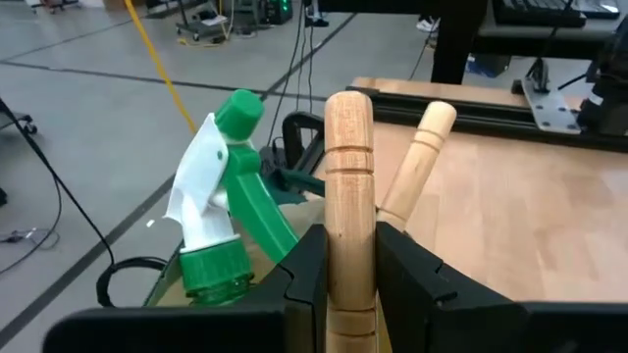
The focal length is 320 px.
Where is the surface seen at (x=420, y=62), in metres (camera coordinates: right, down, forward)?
(0.968, -1.097, 2.948)

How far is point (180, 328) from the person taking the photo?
36 millimetres

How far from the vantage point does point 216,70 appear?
3.123 meters

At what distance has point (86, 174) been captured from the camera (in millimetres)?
1886

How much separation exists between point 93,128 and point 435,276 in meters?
2.828

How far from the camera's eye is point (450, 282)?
6.5 centimetres

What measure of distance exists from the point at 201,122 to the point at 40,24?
446.2 centimetres

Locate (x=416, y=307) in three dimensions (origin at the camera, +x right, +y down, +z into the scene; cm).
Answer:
(2.0, 2.6, 6.4)

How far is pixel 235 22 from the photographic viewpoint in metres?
4.208

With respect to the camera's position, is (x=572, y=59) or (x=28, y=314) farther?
(x=28, y=314)

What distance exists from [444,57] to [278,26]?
3997 millimetres

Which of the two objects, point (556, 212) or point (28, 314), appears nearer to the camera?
point (556, 212)

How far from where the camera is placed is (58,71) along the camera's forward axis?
3.319 m

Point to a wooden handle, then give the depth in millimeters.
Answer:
[417,156], 179 millimeters

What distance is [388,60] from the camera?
120.48 inches

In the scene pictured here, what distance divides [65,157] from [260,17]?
3.173 m

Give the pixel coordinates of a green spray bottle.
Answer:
[231,196]

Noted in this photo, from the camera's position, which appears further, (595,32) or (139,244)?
(139,244)

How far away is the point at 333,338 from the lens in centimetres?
9.5
